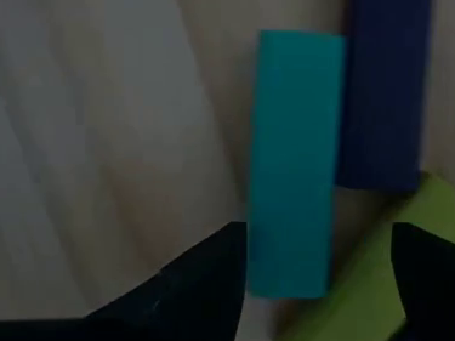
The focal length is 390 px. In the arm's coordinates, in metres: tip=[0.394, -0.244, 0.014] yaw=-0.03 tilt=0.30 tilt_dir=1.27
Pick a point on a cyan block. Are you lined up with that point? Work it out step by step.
Cyan block: at (295, 158)
Where the gripper would land: (316, 235)
Offset right in the image: about -0.007 m
Offset up in the image: about 0.022 m
Image right, in the arm's axes = (cos(yaw), sin(yaw)) = (cos(-0.03), sin(-0.03)) = (1.000, -0.030)
Image up, in the arm's axes = (-sin(yaw), cos(yaw)) = (0.030, 1.000)
Move = offset right * image right + offset up * image up = -0.007 * (1.000, -0.030) + 0.022 * (0.030, 1.000) = (-0.006, 0.022) m
Goal = tip + move = (0.394, -0.244) + (-0.006, 0.022) = (0.388, -0.222) m
Length of the move = sqrt((-0.006)^2 + 0.022^2) = 0.023 m
Lined up (within 0.02 m)? 0.023 >= 0.02, so no
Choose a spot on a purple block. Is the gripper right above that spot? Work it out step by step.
Purple block: at (384, 72)
Where the gripper would land: (316, 235)
Offset right in the image: about 0.019 m
Offset up in the image: about 0.047 m
Image right, in the arm's axes = (cos(yaw), sin(yaw)) = (cos(-0.03), sin(-0.03)) = (1.000, -0.030)
Image up, in the arm's axes = (-sin(yaw), cos(yaw)) = (0.030, 1.000)
Move = offset right * image right + offset up * image up = 0.019 * (1.000, -0.030) + 0.047 * (0.030, 1.000) = (0.020, 0.046) m
Goal = tip + move = (0.394, -0.244) + (0.020, 0.046) = (0.414, -0.198) m
Length of the move = sqrt(0.020^2 + 0.046^2) = 0.050 m
Lined up (within 0.02 m)? 0.050 >= 0.02, so no
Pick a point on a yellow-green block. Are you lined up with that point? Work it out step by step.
Yellow-green block: at (369, 278)
Where the gripper would land: (316, 235)
Offset right in the image: about 0.017 m
Offset up in the image: about -0.014 m
Image right, in the arm's axes = (cos(yaw), sin(yaw)) = (cos(-0.03), sin(-0.03)) = (1.000, -0.030)
Image up, in the arm's axes = (-sin(yaw), cos(yaw)) = (0.030, 1.000)
Move = offset right * image right + offset up * image up = 0.017 * (1.000, -0.030) + (-0.014) * (0.030, 1.000) = (0.017, -0.015) m
Goal = tip + move = (0.394, -0.244) + (0.017, -0.015) = (0.411, -0.259) m
Length of the move = sqrt(0.017^2 + (-0.015)^2) = 0.023 m
Lined up (within 0.02 m)? 0.023 >= 0.02, so no
